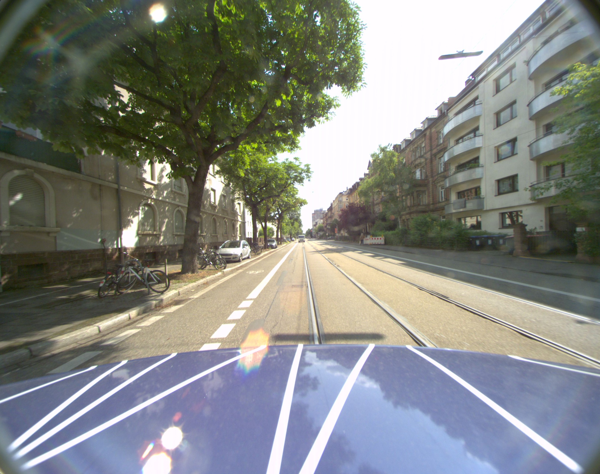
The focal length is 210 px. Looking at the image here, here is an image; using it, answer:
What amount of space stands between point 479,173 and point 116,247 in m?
27.7

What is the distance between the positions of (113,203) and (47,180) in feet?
8.44

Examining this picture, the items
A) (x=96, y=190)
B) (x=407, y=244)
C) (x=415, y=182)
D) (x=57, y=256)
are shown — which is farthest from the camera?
(x=415, y=182)

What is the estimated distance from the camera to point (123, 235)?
10465 millimetres

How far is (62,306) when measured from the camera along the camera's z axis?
211 inches

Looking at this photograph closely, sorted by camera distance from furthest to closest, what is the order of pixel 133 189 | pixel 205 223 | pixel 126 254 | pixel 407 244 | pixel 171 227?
pixel 407 244 → pixel 205 223 → pixel 171 227 → pixel 133 189 → pixel 126 254

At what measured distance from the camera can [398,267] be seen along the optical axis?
33.9ft

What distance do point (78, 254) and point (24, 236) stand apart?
69.3 inches

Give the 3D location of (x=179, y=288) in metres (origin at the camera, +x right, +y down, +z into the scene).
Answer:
(-4.05, 1.65, 7.01)

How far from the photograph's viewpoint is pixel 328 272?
9.41 meters

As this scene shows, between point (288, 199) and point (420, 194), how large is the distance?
22214 millimetres

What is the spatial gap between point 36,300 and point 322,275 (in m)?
8.67

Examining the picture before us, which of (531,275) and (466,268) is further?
(466,268)

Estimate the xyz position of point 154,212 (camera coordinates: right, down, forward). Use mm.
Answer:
(-8790, -1602, 12646)

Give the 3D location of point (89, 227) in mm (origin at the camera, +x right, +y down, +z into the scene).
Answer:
(-8831, -502, 8792)

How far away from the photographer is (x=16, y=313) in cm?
492

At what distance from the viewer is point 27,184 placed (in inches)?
273

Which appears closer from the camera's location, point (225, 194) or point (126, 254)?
point (126, 254)

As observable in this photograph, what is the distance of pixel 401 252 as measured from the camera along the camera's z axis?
60.5ft

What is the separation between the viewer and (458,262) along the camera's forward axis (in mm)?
11704

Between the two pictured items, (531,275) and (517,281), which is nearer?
(517,281)

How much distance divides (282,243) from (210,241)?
26.0 m

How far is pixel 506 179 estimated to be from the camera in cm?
1751
